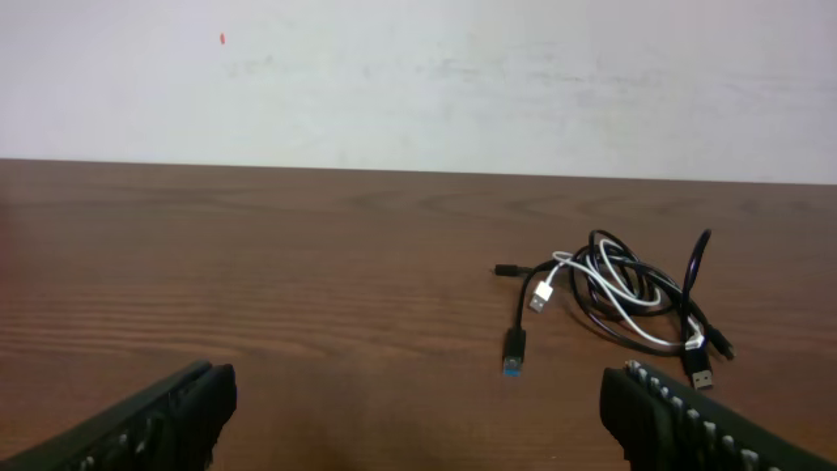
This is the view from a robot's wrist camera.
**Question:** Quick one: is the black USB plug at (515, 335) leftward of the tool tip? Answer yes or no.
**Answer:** No.

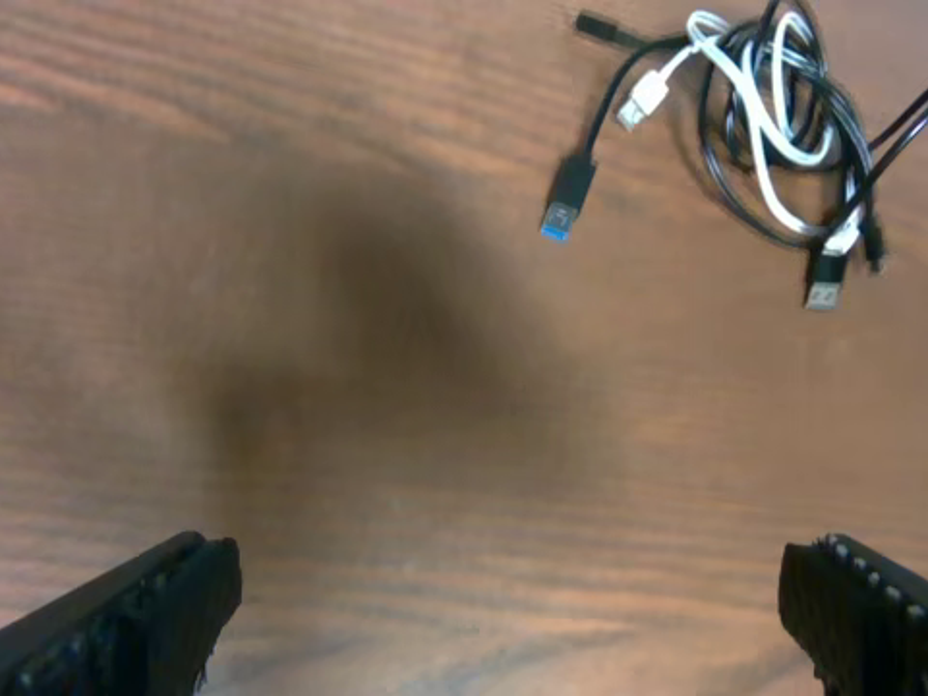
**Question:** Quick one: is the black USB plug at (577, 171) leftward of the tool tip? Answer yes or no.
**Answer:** No.

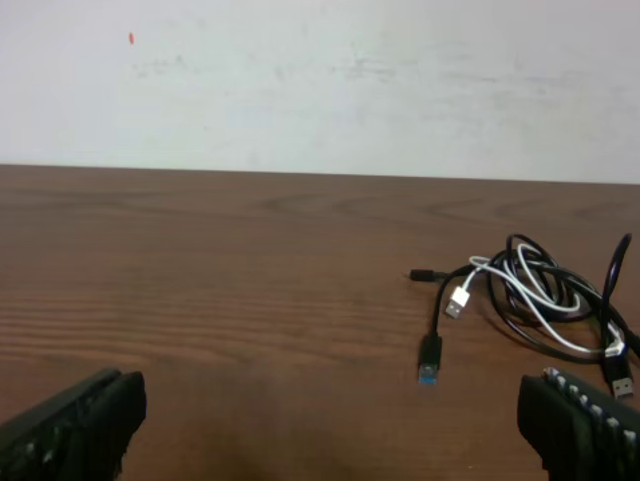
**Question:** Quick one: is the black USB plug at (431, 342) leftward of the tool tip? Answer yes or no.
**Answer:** No.

